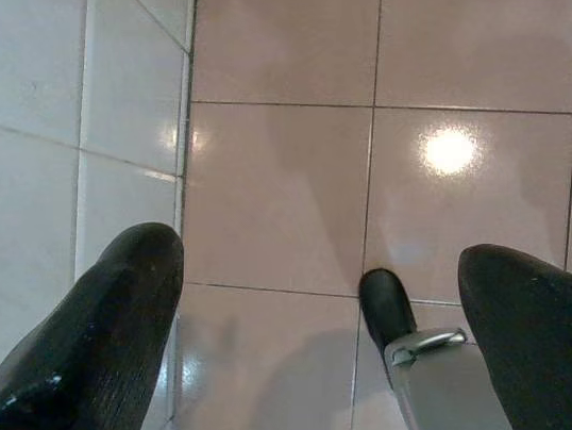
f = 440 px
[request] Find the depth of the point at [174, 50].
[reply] Roughly 62 cm from the viewpoint.
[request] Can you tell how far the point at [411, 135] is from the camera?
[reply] Looks like 63 cm.
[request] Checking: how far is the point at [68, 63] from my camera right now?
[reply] About 40 cm.
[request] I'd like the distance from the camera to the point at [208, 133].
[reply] It's 68 cm away.
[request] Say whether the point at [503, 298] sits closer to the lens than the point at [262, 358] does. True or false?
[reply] True.
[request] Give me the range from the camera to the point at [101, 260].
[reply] 8 cm, roughly.
